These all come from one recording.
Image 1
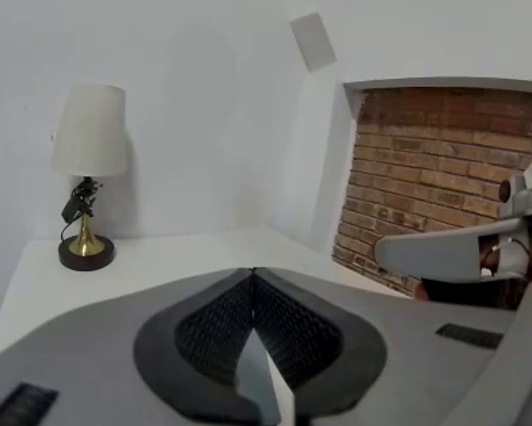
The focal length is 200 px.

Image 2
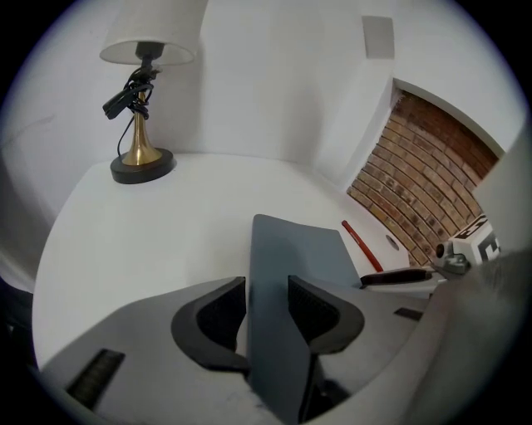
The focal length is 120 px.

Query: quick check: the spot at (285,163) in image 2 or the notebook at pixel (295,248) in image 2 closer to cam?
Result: The notebook at pixel (295,248) in image 2 sits closer.
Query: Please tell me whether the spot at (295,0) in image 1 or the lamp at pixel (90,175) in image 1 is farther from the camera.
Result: The spot at (295,0) in image 1 is further.
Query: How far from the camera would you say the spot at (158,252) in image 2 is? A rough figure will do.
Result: Its depth is about 10 centimeters.
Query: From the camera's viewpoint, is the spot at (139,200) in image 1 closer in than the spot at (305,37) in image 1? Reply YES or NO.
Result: YES
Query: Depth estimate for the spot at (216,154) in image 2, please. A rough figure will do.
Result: It's roughly 34 centimeters from the lens.
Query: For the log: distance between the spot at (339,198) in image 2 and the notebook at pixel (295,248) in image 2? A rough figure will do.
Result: About 35 centimeters.
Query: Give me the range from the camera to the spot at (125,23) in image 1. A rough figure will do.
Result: 31 centimeters.
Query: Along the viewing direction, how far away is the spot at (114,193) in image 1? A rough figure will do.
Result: I'd say 47 centimeters.
